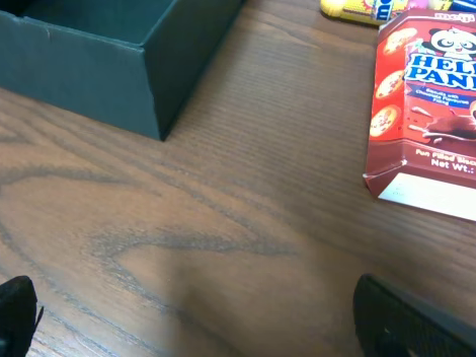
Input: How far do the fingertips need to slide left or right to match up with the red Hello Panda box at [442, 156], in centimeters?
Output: right: 13.2 centimeters
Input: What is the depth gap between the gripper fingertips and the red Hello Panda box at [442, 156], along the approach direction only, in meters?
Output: 0.090 meters
